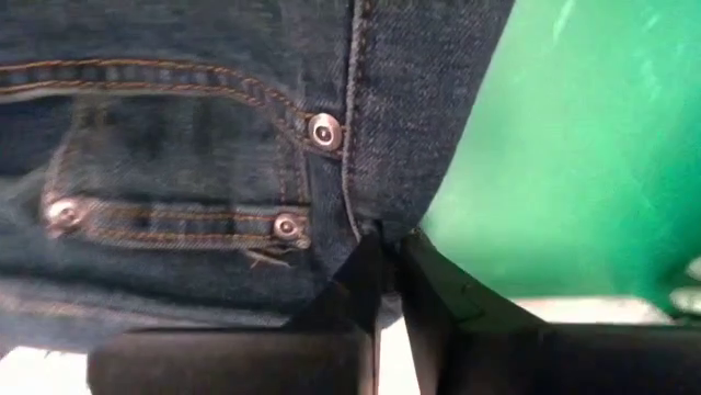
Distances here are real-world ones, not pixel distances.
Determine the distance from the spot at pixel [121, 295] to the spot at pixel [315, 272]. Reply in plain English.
I get 6.9 cm.
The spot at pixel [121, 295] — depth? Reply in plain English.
Maybe 12.4 cm.
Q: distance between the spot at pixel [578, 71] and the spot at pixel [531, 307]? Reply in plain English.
I'd say 9.4 cm.
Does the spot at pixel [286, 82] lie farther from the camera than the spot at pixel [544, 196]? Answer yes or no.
No.
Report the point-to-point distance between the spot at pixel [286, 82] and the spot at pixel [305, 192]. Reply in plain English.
They're about 3.4 cm apart.
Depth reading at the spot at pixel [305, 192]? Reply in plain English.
It's 11.5 cm away.
